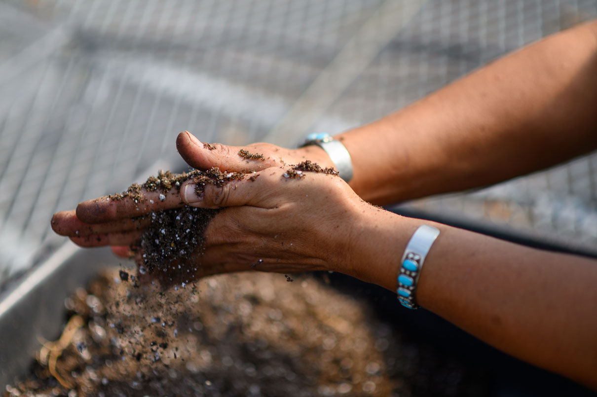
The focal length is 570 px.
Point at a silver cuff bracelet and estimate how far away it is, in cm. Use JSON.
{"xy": [333, 153], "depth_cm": 45.6}
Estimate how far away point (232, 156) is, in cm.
39.3
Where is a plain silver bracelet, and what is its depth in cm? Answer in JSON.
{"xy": [414, 264], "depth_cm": 33.5}
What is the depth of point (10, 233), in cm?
62.6
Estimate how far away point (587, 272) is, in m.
0.307
